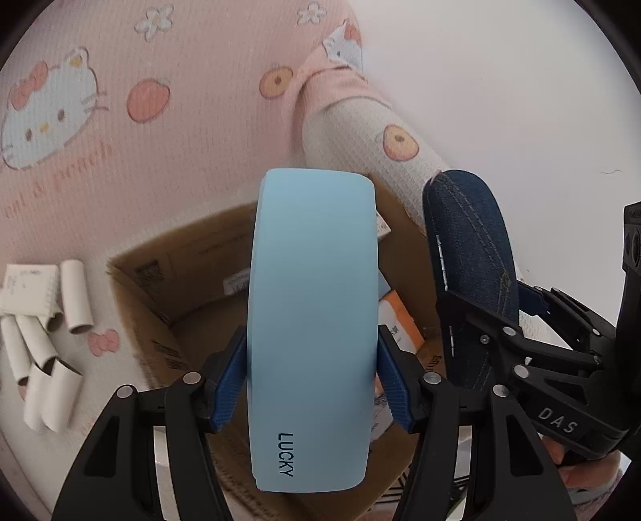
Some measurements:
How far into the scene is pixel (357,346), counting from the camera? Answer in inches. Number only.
3.7
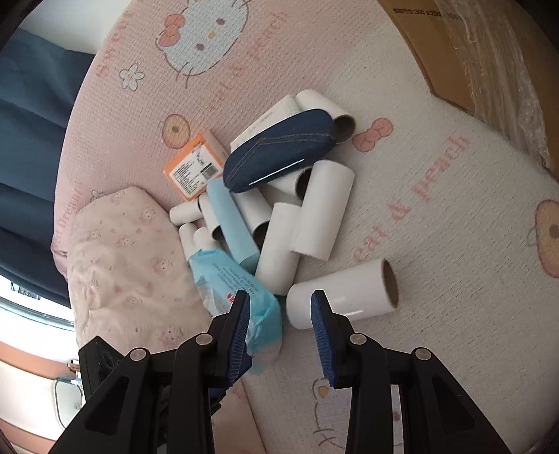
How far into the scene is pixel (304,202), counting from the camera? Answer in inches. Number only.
9.0
